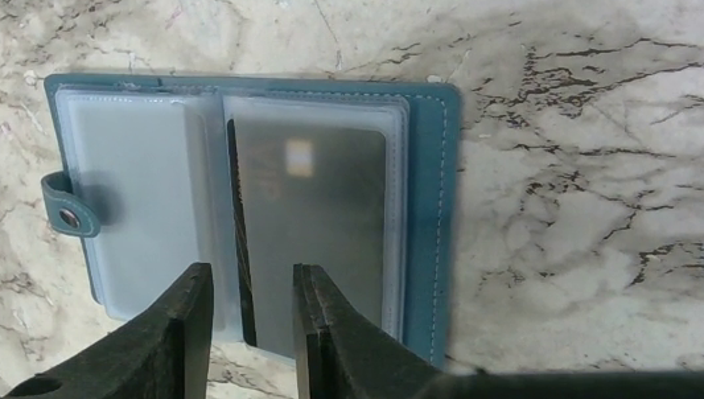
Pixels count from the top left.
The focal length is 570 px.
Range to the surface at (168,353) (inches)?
3.4 inches

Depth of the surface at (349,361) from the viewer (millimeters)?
83 millimeters

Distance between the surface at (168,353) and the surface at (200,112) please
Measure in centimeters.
11.3 centimeters

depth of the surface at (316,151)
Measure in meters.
0.172 meters

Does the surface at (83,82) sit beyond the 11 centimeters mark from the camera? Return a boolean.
True

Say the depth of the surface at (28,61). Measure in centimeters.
22.1 centimeters

